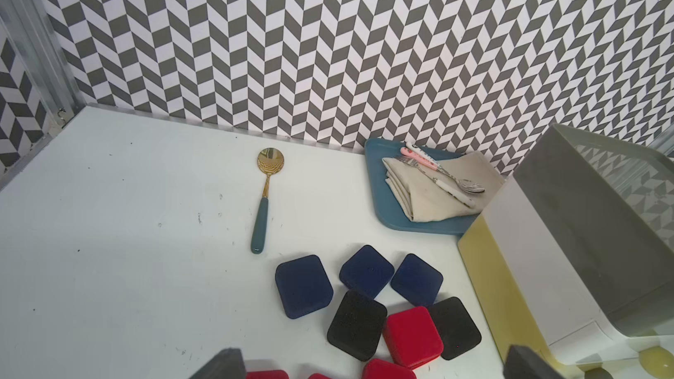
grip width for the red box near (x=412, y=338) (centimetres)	6.2
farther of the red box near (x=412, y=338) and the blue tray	blue tray
